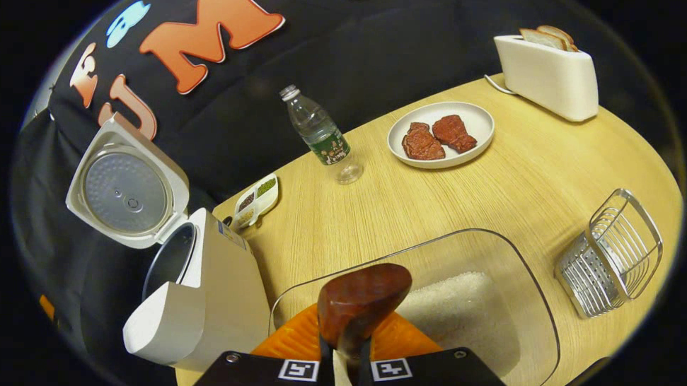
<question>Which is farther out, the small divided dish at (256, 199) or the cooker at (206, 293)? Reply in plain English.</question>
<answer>In terms of distance to the camera, between the small divided dish at (256, 199) and the cooker at (206, 293) the larger belongs to the small divided dish.</answer>
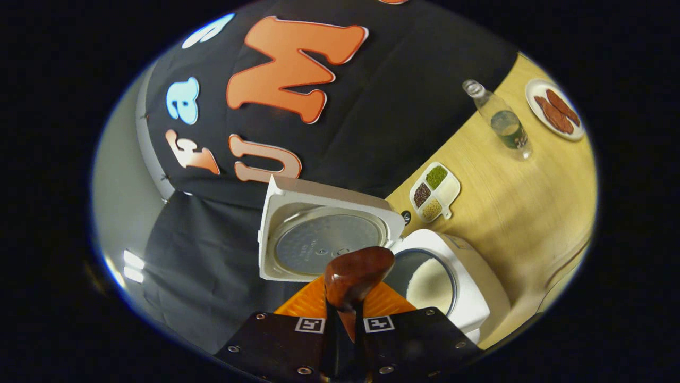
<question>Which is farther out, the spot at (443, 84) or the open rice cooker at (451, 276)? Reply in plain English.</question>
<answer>In terms of distance to the camera, between the spot at (443, 84) and the open rice cooker at (451, 276) the larger belongs to the spot at (443, 84).</answer>
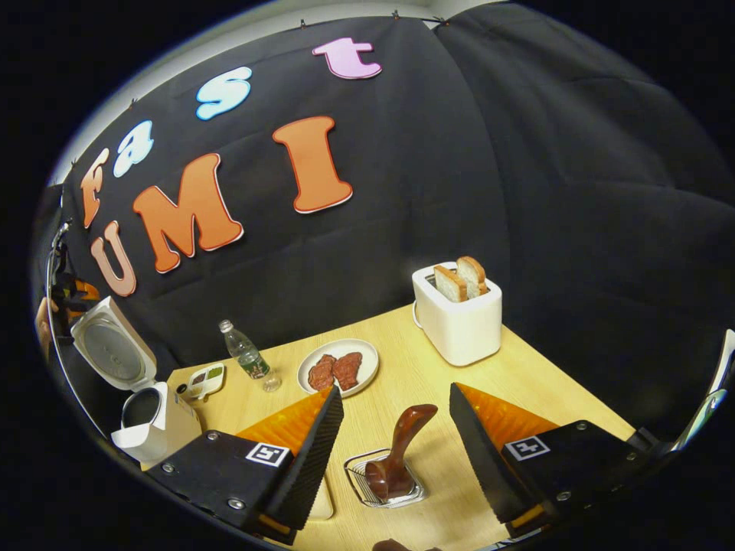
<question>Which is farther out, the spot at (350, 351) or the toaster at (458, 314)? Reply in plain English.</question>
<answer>In terms of distance to the camera, between the spot at (350, 351) and the toaster at (458, 314) the larger belongs to the spot at (350, 351).</answer>
